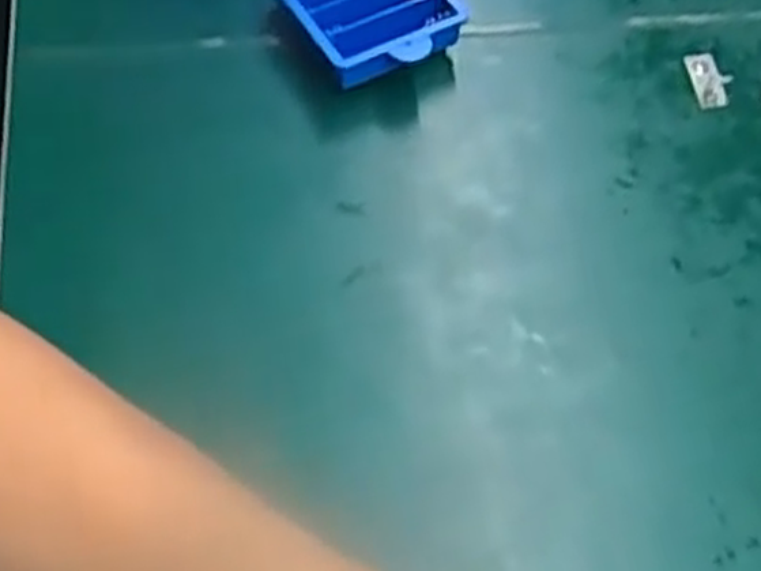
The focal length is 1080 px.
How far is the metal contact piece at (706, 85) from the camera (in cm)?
46.7
